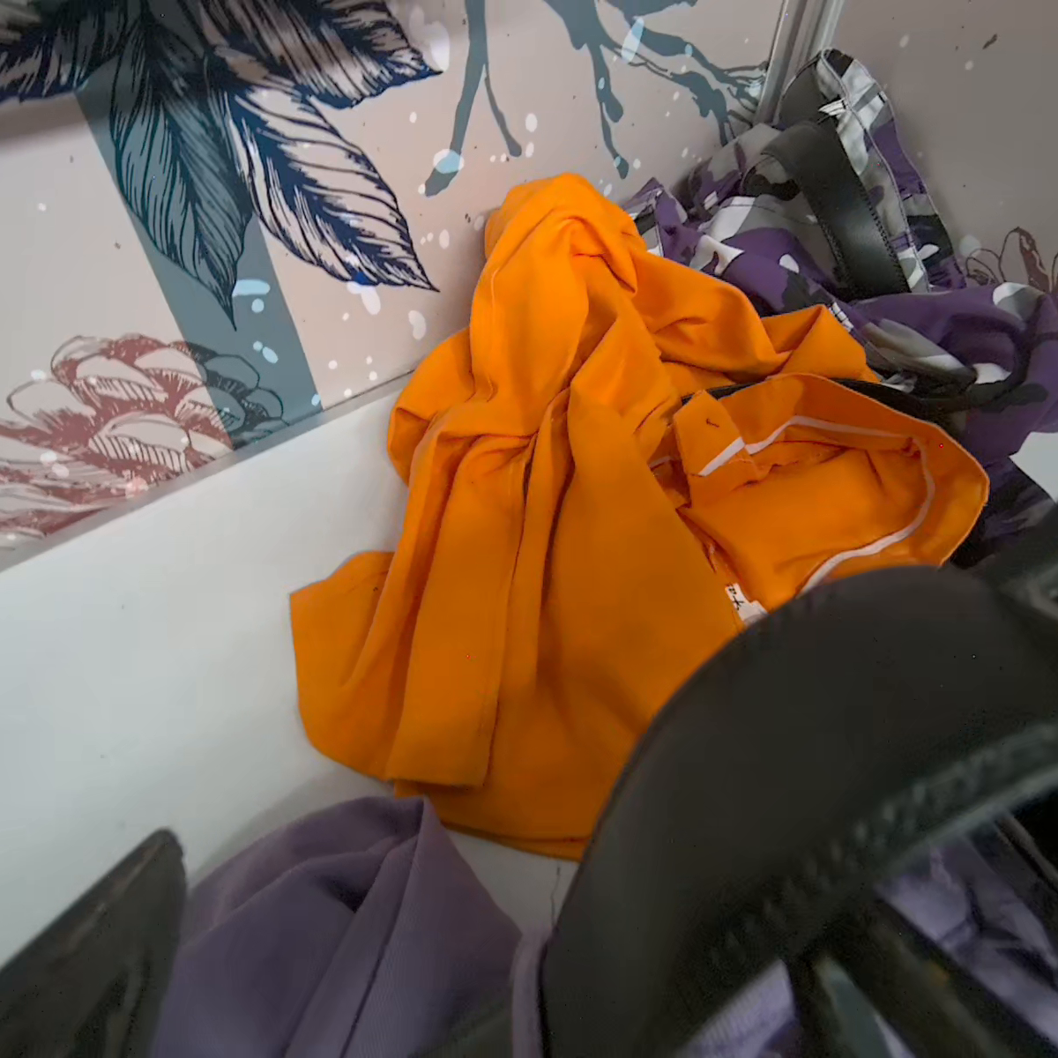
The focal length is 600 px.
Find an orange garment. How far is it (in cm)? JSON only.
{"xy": [610, 509], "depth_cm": 35.8}
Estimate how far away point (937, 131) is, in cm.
54.9
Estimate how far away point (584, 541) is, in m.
0.359
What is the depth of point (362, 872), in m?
0.258
